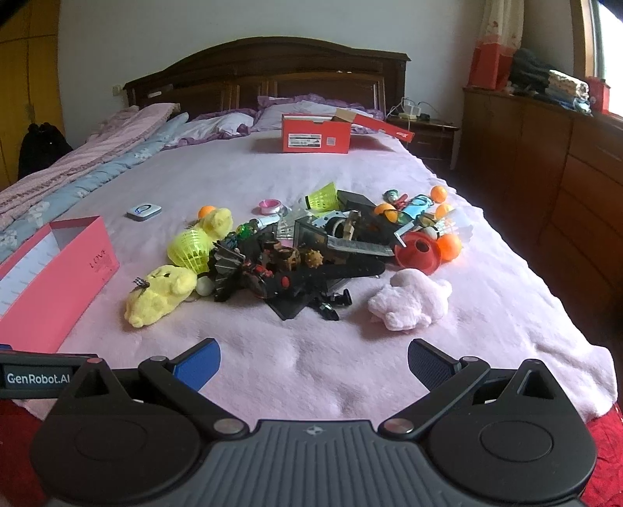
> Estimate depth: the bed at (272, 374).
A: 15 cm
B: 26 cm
B
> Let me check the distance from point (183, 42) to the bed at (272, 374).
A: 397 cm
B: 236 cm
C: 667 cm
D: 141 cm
B
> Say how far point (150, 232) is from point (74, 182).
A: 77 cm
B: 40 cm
A
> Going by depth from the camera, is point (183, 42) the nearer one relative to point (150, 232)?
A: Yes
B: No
B
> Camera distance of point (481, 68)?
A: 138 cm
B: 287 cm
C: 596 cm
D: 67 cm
A
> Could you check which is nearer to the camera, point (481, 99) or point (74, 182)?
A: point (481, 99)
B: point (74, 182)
B
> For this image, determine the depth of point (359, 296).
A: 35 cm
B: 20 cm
A
